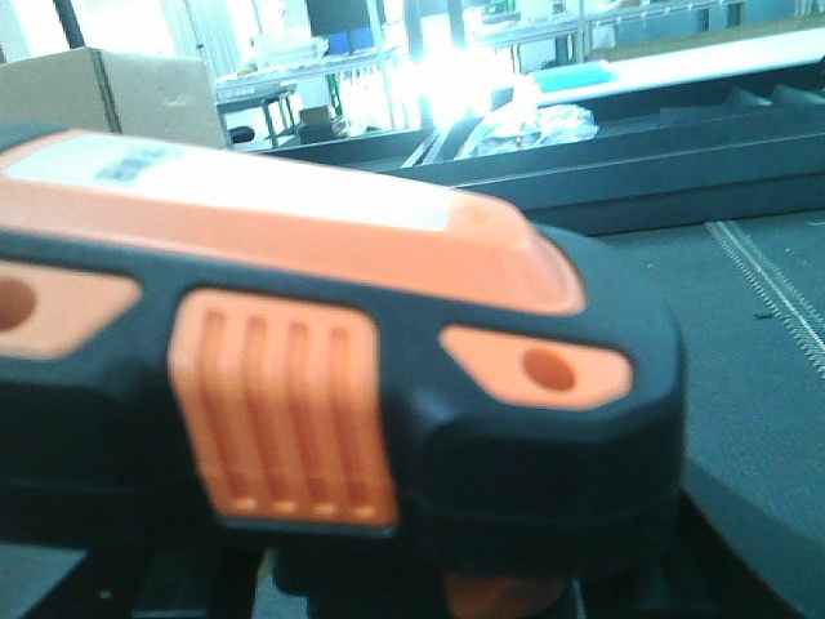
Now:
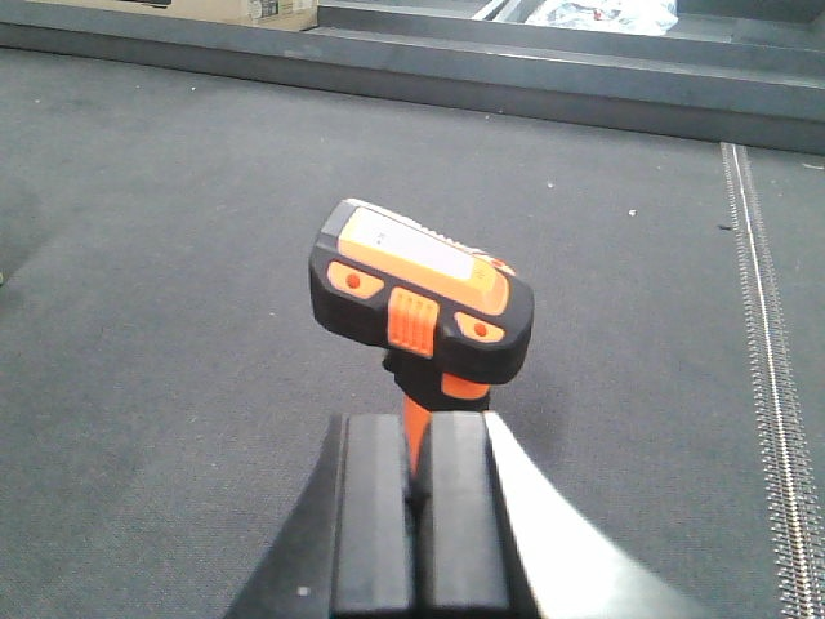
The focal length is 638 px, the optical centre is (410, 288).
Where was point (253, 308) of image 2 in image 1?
hidden
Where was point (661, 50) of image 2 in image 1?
[600, 150]
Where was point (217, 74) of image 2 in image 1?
hidden
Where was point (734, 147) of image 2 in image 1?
[722, 224]
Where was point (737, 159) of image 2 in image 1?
[733, 235]
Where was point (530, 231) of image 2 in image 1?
hidden
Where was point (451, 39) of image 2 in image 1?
hidden
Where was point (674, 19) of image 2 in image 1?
[595, 129]
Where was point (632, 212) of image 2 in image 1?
hidden
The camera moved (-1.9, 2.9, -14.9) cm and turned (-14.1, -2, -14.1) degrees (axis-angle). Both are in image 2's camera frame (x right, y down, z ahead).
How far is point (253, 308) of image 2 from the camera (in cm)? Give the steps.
Same point in image 1: hidden, so can't triangulate
Depth ~ 53.5 cm
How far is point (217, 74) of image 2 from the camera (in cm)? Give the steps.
Same point in image 1: hidden, so can't triangulate
Depth ~ 97.8 cm
